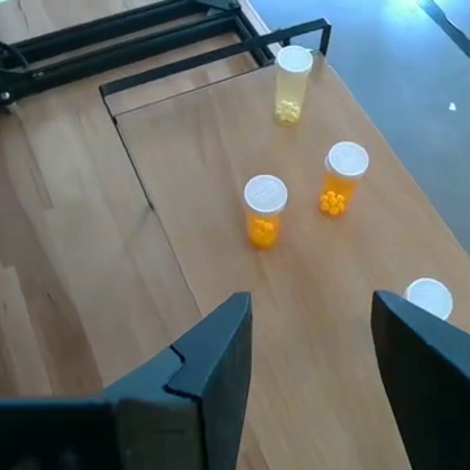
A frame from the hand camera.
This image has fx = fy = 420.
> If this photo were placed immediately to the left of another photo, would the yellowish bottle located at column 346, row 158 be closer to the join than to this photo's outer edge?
yes
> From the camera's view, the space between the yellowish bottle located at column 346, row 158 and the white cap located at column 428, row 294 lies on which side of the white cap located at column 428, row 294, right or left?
left
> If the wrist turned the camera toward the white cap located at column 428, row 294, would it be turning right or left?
right
